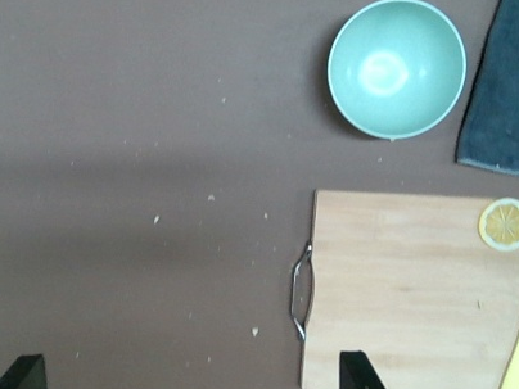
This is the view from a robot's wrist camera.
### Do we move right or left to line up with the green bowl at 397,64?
Right

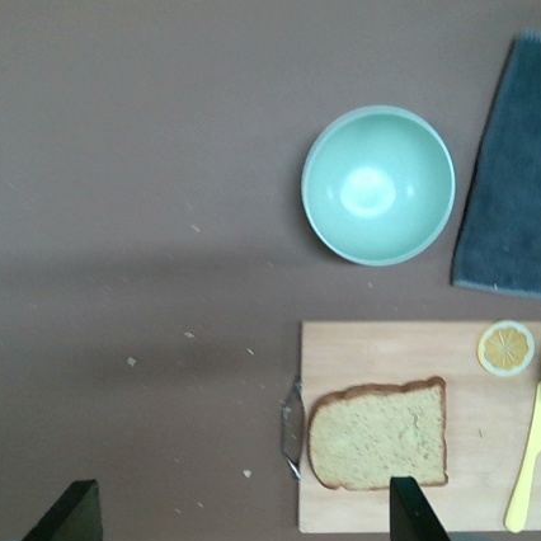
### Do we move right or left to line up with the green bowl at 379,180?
Right

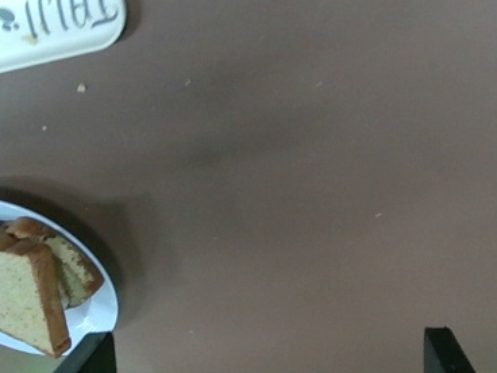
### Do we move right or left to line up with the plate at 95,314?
Left

